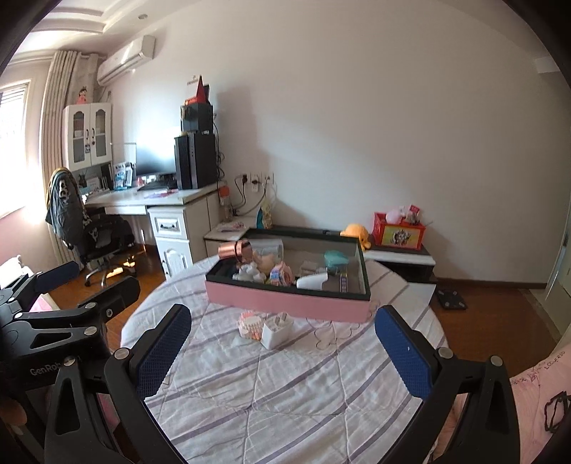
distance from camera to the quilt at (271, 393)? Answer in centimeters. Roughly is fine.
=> Approximately 22 cm.
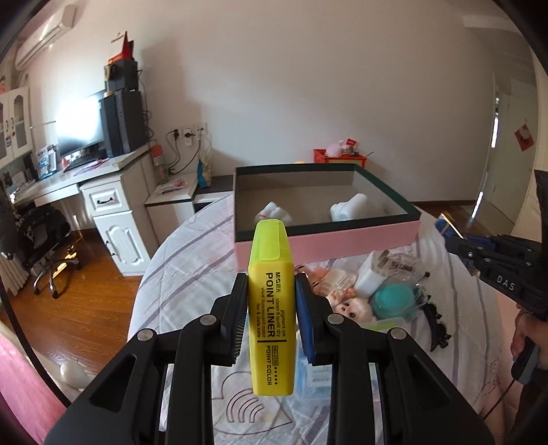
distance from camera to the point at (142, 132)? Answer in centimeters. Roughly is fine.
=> Approximately 105 cm.
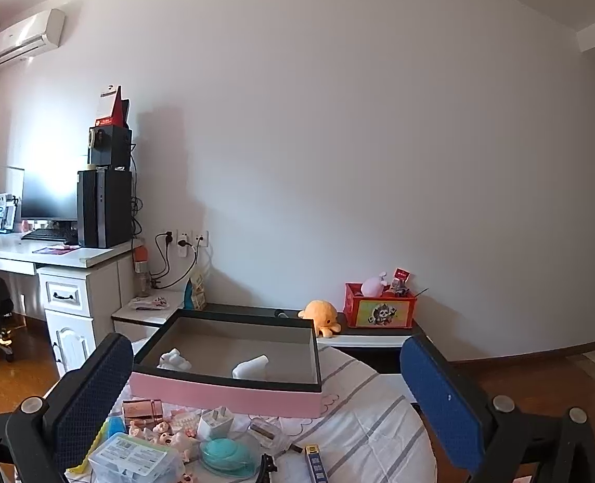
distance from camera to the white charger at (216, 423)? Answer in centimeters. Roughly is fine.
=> Approximately 32 cm.
